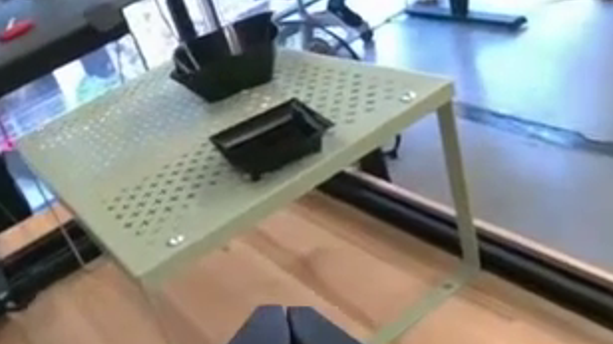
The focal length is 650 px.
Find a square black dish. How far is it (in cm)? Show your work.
Location: (279, 136)
Edges: (229, 160), (321, 117)
Apparent size = sqrt((321 - 229)^2 + (160 - 117)^2) = 102 px
Actual size ≈ 6.0 cm
Distance from the camera = focal length * actual size / apparent size = 650 * 6.0 / 102 = 38.2 cm
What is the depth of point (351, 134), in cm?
38.1
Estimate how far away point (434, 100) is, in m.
0.39
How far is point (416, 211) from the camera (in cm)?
52.9
